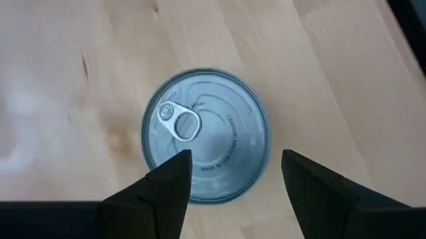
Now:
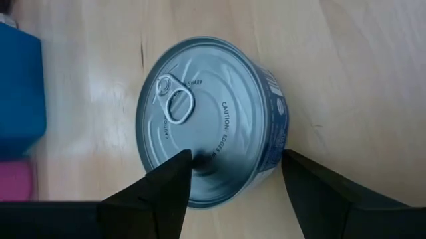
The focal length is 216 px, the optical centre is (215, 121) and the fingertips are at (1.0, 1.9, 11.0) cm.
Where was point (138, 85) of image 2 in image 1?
[83, 96]
